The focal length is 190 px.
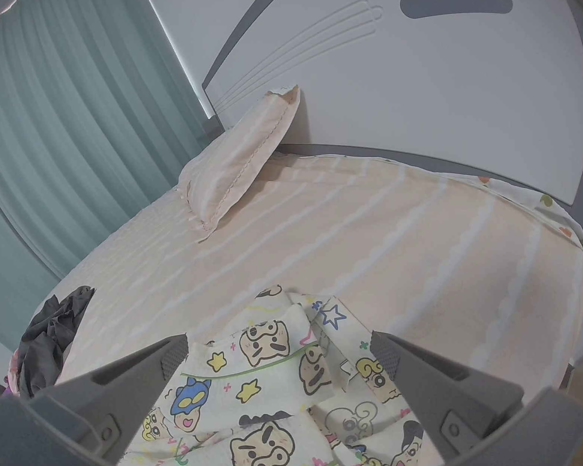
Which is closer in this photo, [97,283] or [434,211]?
[434,211]

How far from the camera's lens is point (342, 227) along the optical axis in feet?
0.942

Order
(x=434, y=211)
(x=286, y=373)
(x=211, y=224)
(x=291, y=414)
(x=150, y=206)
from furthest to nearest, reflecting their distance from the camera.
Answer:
(x=150, y=206)
(x=211, y=224)
(x=434, y=211)
(x=286, y=373)
(x=291, y=414)

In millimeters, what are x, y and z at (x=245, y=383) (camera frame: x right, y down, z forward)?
(-38, 131, 138)

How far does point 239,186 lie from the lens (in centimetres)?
45.0

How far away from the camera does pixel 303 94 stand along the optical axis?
1.420 ft

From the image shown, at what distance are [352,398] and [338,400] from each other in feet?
0.035

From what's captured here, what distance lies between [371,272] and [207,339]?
8.34 inches

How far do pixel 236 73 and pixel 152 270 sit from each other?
2.419 ft

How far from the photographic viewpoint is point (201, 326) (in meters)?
0.223

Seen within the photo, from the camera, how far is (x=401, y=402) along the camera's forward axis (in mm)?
106

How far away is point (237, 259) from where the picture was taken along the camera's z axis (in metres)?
0.310

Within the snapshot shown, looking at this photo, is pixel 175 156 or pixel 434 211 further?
pixel 175 156

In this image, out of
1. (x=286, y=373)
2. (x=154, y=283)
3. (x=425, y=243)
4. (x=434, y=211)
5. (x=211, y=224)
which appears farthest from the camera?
(x=211, y=224)

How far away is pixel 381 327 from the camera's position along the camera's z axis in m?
0.164

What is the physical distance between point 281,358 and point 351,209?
0.244m

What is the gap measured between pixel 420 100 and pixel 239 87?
26.76 inches

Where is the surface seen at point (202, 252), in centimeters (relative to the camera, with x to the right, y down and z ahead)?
(-17.5, 3.7, 35.8)

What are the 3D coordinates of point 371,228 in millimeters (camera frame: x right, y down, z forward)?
(113, -6, 264)

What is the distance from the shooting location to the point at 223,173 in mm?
435

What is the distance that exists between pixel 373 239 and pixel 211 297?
24.0 centimetres

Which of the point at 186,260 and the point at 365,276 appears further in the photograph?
the point at 186,260

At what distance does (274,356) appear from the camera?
0.149m
